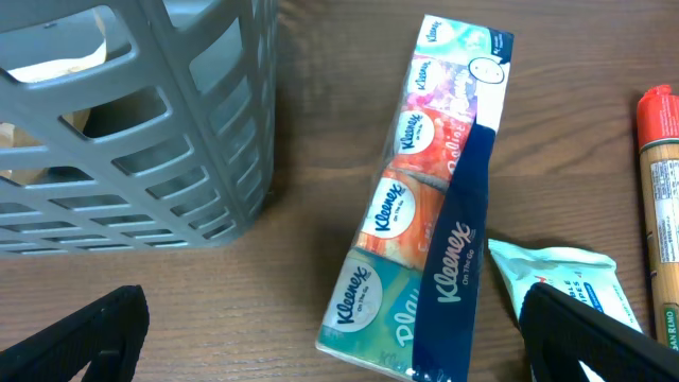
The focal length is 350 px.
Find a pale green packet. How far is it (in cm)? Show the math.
Location: (368, 319)
Endpoints: (331, 298), (414, 325)
Size in pixels = sqrt((414 - 331)^2 + (325 - 298)^2) = 87 px
Real size: about 4.2 cm
Depth = focal length * real size / size in pixels = 350 * 4.2 / 87 = 16.9 cm
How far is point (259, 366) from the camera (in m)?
0.21
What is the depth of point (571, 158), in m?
0.28
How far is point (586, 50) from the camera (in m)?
0.34
